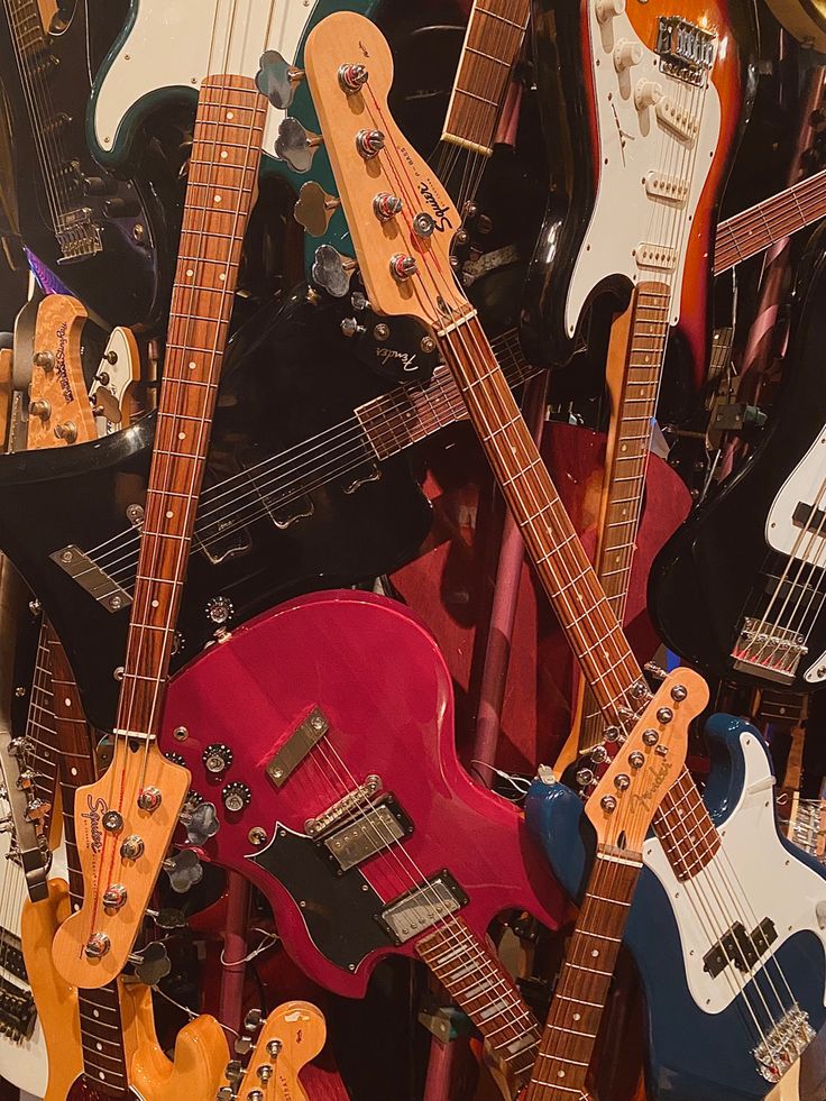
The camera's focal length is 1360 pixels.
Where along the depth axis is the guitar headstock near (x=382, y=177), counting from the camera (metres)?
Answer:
1.012 metres
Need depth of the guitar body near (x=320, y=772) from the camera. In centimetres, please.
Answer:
114.9 centimetres
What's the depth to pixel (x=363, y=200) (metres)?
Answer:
1.006 metres
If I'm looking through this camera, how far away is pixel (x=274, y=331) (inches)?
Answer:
43.4 inches
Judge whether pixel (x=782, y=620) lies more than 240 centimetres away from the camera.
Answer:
No
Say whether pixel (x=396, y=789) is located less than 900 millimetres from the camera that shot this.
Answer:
No
